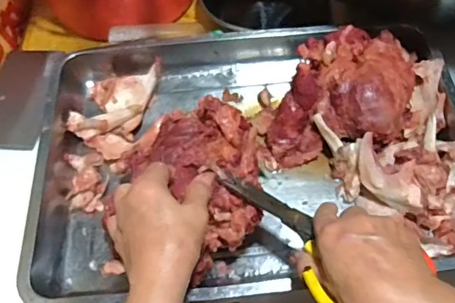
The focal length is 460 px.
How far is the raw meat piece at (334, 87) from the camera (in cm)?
55.0
